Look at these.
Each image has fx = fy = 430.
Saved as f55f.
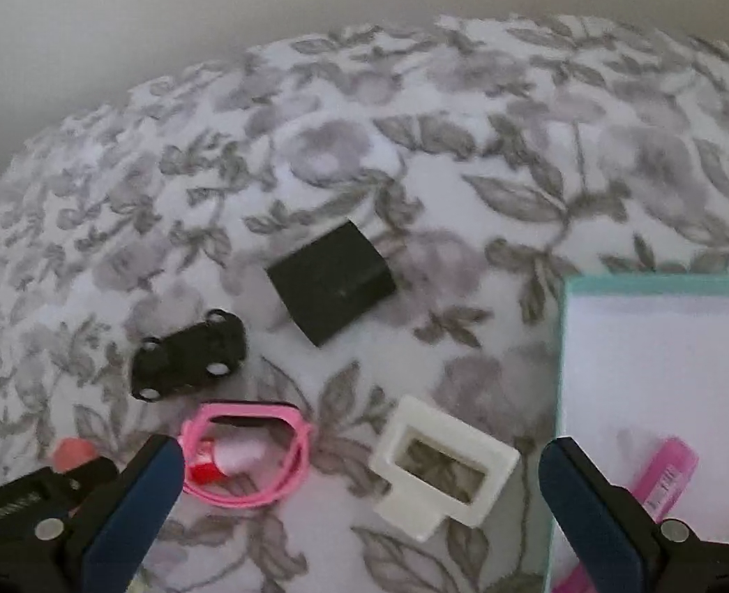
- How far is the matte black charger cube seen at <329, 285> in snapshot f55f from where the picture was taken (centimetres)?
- The depth is 19.8 centimetres.
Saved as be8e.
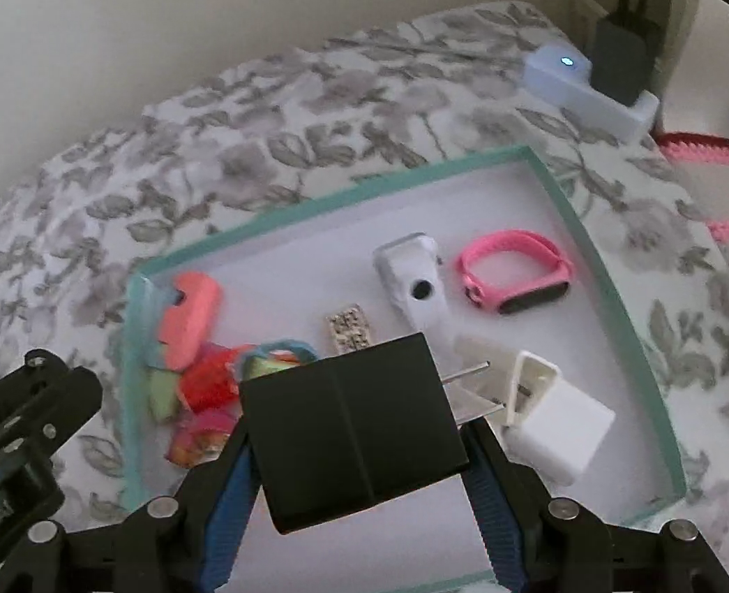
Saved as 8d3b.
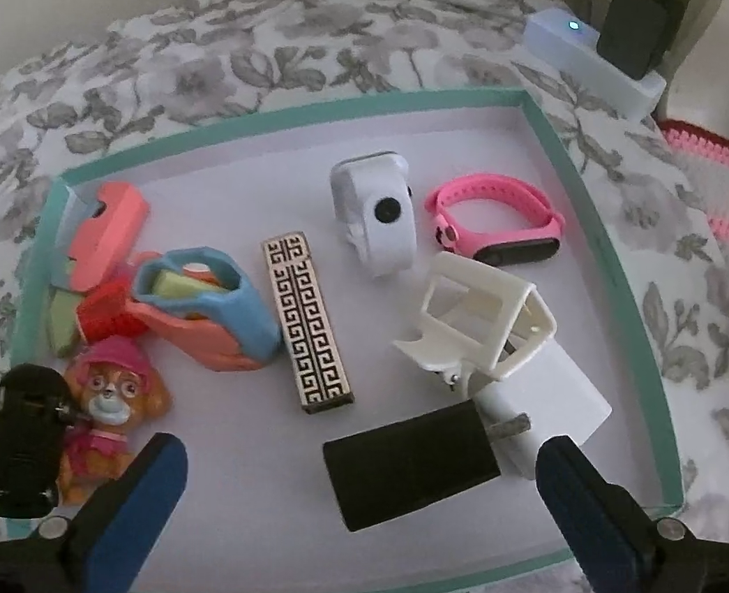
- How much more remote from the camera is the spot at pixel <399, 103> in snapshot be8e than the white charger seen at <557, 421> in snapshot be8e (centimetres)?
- Depth difference is 16.6 centimetres.
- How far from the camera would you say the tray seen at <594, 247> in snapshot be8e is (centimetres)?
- I'd say 21.3 centimetres.
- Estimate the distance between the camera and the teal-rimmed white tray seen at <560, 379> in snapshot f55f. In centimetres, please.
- Estimated at 14.5 centimetres.
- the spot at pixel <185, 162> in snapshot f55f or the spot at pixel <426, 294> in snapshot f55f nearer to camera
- Looks like the spot at pixel <426, 294> in snapshot f55f.
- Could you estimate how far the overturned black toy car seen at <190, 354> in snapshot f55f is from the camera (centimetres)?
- It's roughly 20.7 centimetres from the lens.
